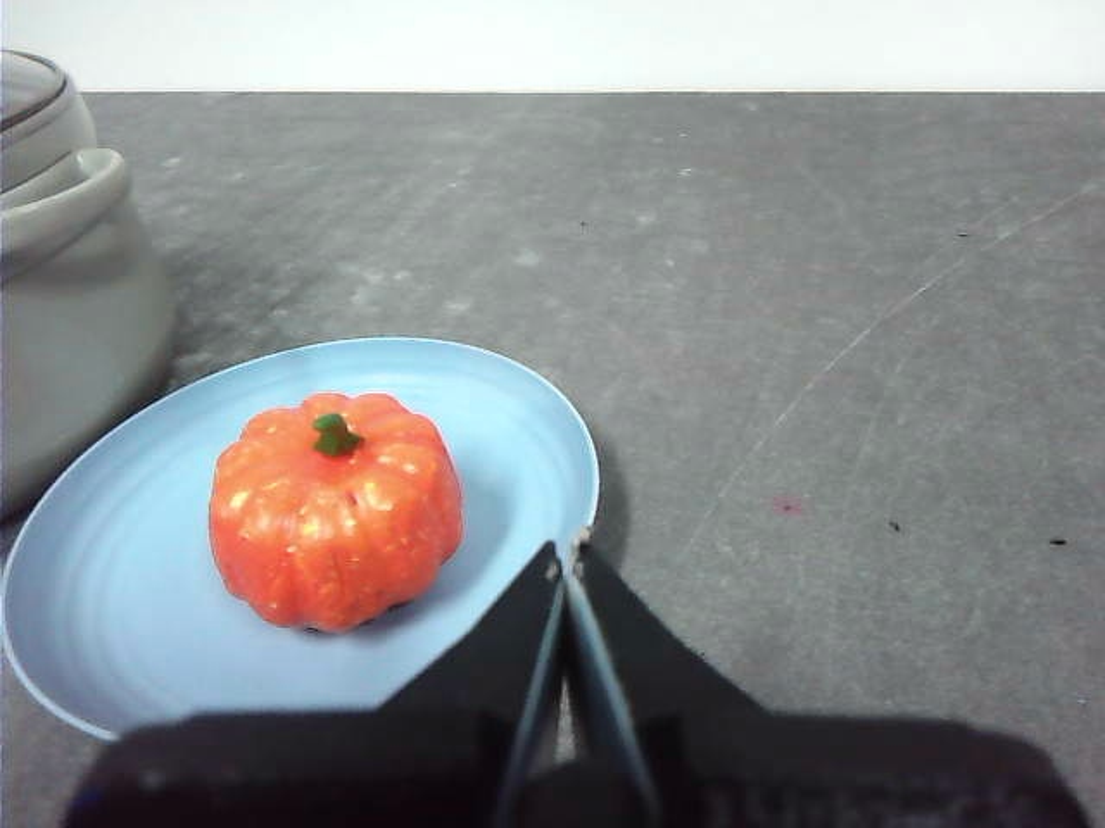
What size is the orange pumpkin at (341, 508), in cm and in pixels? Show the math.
True span ≈ 7.6 cm
Endpoints: (212, 551), (453, 471)
Apparent span = √((453 − 212)² + (551 − 471)²) = 254 px
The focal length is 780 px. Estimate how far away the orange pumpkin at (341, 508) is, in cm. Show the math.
Depth = focal length × true span ÷ apparent span = 780 × 7.6 ÷ 254 = 23.3 cm
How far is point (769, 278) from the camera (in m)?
0.425
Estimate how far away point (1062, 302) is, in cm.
38.5
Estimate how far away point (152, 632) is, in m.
0.257
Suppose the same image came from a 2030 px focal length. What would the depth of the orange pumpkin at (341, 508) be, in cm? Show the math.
Depth = focal length × true span ÷ apparent span = 2030 × 7.6 ÷ 254 = 60.7 cm
